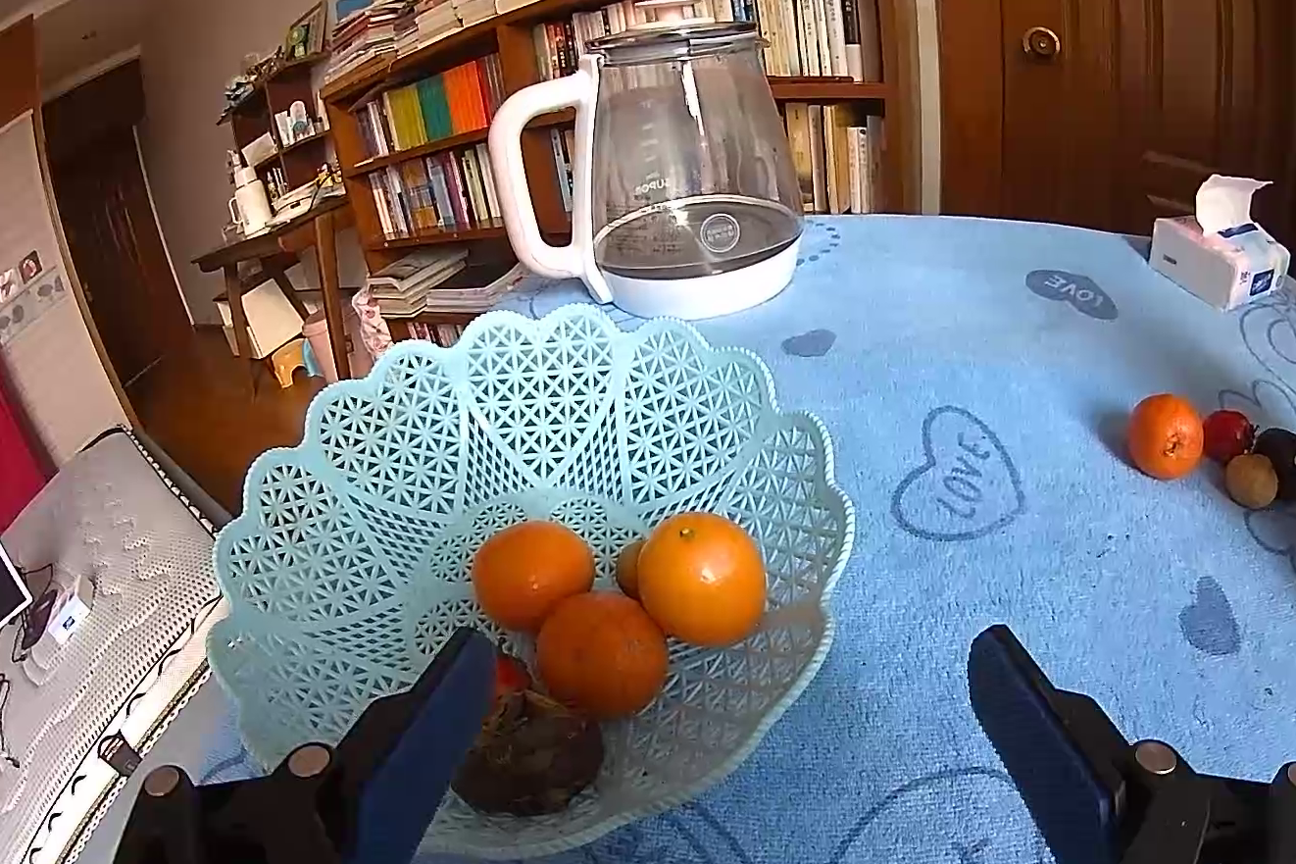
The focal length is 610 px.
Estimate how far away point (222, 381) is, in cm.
245.4
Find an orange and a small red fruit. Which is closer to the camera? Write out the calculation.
Orange: at (703, 574), depth ≈ 15.9 cm
Small red fruit: at (1225, 432), depth ≈ 22.3 cm
Compare the depths: 15.9 < 22.3
Closer: orange
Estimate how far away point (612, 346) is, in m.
0.25
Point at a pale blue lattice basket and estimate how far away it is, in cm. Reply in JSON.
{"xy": [583, 423], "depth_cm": 25.7}
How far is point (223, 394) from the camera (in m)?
2.30
